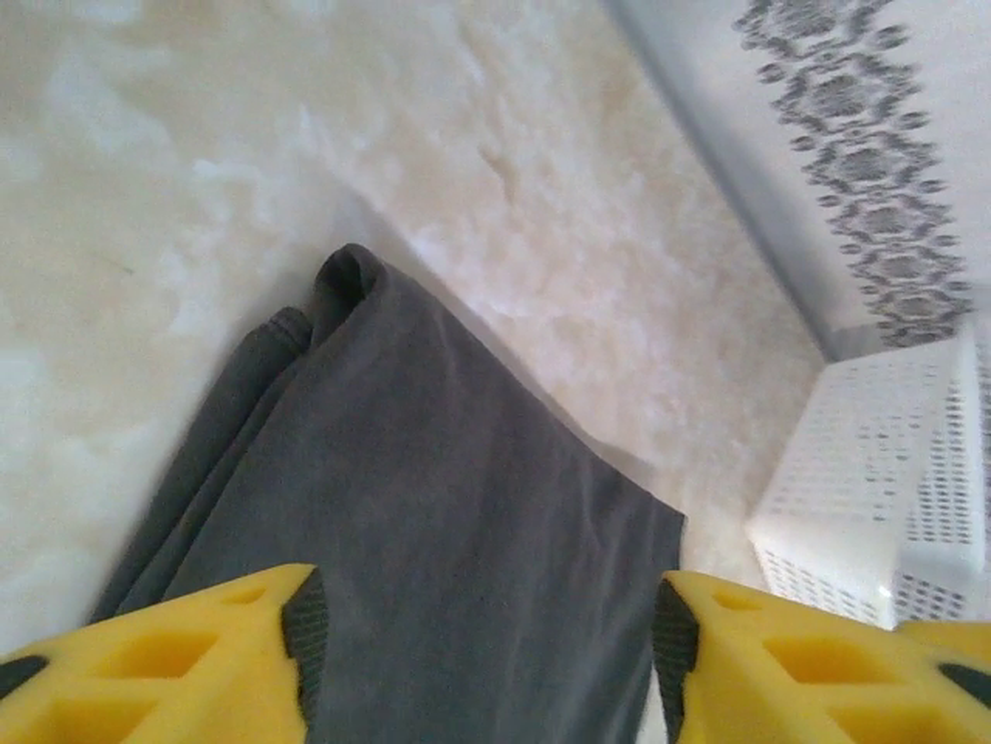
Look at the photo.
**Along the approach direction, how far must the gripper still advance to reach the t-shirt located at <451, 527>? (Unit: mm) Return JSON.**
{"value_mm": 112}

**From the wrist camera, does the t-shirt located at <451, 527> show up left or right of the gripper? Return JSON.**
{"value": "left"}

